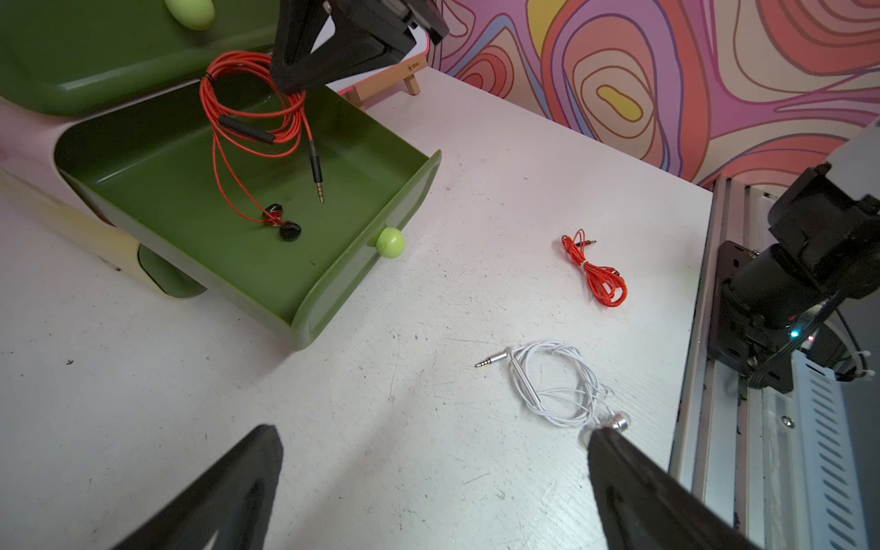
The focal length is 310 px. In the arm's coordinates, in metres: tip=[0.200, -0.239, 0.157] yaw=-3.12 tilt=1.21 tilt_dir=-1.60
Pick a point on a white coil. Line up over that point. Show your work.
White coil: at (554, 386)
Where the gripper would land: (416, 509)
Gap right in the picture ≈ 0.117 m
Gap up in the picture ≈ 0.083 m
Picture right, in the arm's axes = (cos(yaw), sin(yaw)) = (cos(-3.12), sin(-3.12)) = (-1.000, -0.022)
Picture up, in the arm's axes = (-sin(yaw), cos(yaw)) = (0.022, -1.000)
Move = gap right × picture right + gap up × picture up = 0.117 × (-1.000, -0.022) + 0.083 × (0.022, -1.000) = (-0.115, -0.086) m
Goal = tip + move = (0.200, -0.239) + (-0.115, -0.086) = (0.085, -0.325) m
Length of the move = √((-0.115)² + (-0.086)²) = 0.144 m
Lined up before the move (within 0.02 m)? 0.144 ≥ 0.02, so no
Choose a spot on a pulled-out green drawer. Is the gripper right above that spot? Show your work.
Pulled-out green drawer: at (167, 190)
Where the gripper would land: (416, 509)
Gap right in the picture ≈ -0.197 m
Gap up in the picture ≈ 0.167 m
Picture right, in the arm's axes = (cos(yaw), sin(yaw)) = (cos(-3.12), sin(-3.12)) = (-1.000, -0.022)
Picture up, in the arm's axes = (-sin(yaw), cos(yaw)) = (0.022, -1.000)
Move = gap right × picture right + gap up × picture up = -0.197 × (-1.000, -0.022) + 0.167 × (0.022, -1.000) = (0.201, -0.163) m
Goal = tip + move = (0.200, -0.239) + (0.201, -0.163) = (0.401, -0.402) m
Length of the move = √(0.201² + (-0.163)²) = 0.259 m
Lined up (within 0.02 m)? 0.259 ≥ 0.02, so no
